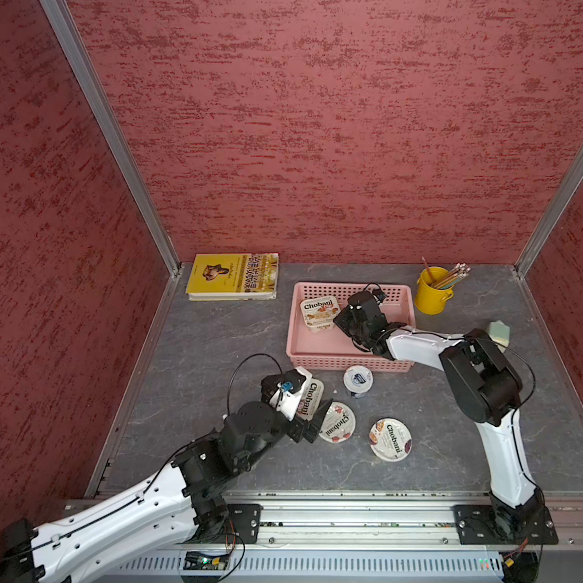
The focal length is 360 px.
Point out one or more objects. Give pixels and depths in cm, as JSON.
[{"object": "small Dairy Farmers yogurt cup", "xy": [358, 379], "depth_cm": 90.4}, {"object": "bundle of coloured pencils", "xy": [459, 272], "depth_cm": 99.2}, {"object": "Chobani passion fruit yogurt tub", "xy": [390, 439], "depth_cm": 81.6}, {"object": "aluminium base rail", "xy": [274, 523], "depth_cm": 76.7}, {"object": "yellow metal pencil cup", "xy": [431, 300], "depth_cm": 106.1}, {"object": "yellow book", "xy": [211, 277], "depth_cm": 115.0}]
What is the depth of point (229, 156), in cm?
96.2
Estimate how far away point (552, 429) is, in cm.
89.0
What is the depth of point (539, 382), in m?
0.974
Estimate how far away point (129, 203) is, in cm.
100.7
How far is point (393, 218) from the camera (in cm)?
112.1
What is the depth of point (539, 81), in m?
0.826
